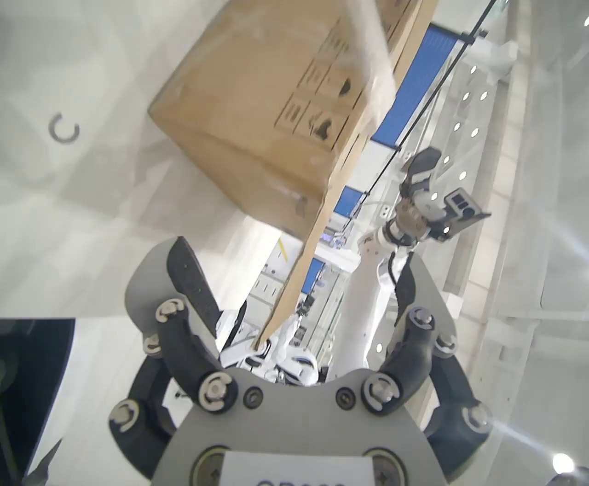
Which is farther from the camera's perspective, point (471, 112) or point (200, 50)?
point (471, 112)

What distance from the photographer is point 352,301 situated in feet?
1.563

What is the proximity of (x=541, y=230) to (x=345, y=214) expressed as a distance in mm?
4866

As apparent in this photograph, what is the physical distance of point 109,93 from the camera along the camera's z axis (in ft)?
0.463

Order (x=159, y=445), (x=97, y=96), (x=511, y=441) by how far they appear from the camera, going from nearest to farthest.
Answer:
(x=159, y=445)
(x=97, y=96)
(x=511, y=441)

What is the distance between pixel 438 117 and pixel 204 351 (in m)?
8.431

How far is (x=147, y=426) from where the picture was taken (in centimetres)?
6.2

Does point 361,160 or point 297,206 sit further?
point 361,160

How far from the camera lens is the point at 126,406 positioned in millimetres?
65

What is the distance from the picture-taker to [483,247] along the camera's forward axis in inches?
235.73

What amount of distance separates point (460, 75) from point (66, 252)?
30.295 feet

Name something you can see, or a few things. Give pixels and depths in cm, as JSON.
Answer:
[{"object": "box", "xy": [256, 115], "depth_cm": 16.4}]

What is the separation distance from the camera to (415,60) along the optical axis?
199.6 centimetres

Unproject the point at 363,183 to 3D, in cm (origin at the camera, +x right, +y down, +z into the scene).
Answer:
(119.1, -113.7, 417.5)

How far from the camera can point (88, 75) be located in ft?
0.410

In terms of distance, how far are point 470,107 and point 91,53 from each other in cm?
871.7

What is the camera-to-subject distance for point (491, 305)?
5.817 metres

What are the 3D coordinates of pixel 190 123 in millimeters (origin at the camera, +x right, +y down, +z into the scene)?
(-86, -93, 165)
